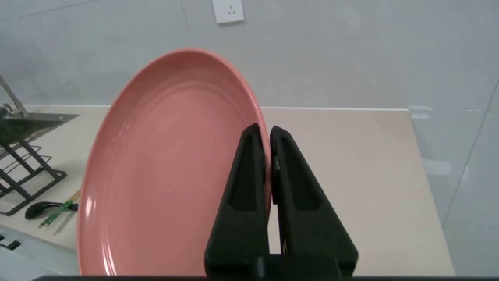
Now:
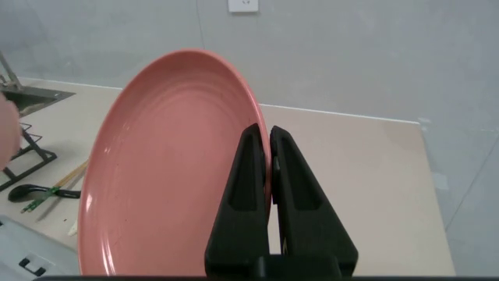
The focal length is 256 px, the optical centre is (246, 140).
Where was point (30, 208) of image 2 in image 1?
[46, 222]
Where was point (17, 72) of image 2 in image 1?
[22, 100]
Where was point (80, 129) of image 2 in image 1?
[86, 147]
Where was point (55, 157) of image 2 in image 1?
[65, 175]
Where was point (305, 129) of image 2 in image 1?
[300, 126]
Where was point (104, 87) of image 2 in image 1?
[105, 105]
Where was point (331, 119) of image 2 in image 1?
[324, 114]
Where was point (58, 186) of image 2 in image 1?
[71, 201]
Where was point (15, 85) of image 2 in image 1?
[21, 112]
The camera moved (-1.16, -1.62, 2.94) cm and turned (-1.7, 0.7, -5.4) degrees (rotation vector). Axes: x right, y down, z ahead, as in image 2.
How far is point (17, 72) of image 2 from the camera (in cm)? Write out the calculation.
Same point in image 1: (22, 100)
Lens distortion: small
Corrected for the turn = (22, 100) rotated by (1.7, -0.7, 5.4) degrees = (20, 70)
Shift in x = 20 - 17 = 3 px, too small to triangulate
Estimated depth ~ 128.6 cm
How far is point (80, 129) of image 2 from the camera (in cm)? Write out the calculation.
Same point in image 1: (86, 147)
Lens distortion: small
Corrected for the turn = (86, 147) rotated by (1.7, -0.7, 5.4) degrees = (82, 124)
Shift in y = 124 - 129 = -5 px, too small to triangulate
Estimated depth ~ 77.8 cm
